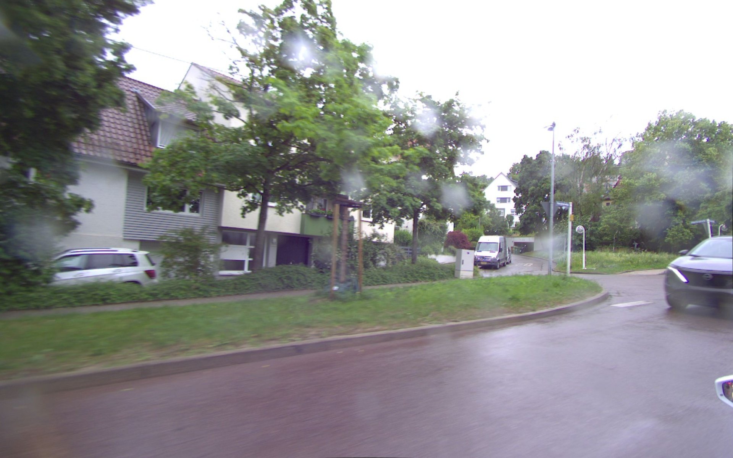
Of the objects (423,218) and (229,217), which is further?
(423,218)

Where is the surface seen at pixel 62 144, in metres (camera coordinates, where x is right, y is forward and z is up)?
(-6.75, 8.26, 1.84)

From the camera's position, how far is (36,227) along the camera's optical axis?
8.69 metres

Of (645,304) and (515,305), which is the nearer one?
(515,305)

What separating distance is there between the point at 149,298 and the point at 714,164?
4197 cm

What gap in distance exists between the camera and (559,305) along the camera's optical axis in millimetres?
7488

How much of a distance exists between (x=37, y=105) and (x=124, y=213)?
26.2 ft

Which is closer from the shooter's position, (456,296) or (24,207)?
(456,296)

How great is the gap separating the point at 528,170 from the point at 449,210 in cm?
4873

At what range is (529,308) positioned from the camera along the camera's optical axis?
7.09m

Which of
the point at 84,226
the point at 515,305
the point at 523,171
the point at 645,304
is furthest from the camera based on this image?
the point at 523,171

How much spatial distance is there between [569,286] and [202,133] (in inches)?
433

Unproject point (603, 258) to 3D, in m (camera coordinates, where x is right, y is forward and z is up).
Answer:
(17.30, 27.75, -1.90)

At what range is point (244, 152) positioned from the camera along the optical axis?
10.8m

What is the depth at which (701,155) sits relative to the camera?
31817 millimetres

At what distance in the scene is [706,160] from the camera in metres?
32.4

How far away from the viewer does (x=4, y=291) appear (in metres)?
8.09

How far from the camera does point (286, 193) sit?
43.0 feet

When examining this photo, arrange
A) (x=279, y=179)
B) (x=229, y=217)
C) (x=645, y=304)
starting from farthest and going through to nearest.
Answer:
(x=229, y=217) > (x=279, y=179) > (x=645, y=304)

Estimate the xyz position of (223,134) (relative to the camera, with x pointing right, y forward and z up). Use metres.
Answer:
(-4.37, 11.30, 2.82)

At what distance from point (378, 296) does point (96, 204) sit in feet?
41.0

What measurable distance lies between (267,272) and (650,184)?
119 ft

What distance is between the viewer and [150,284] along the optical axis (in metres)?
9.64
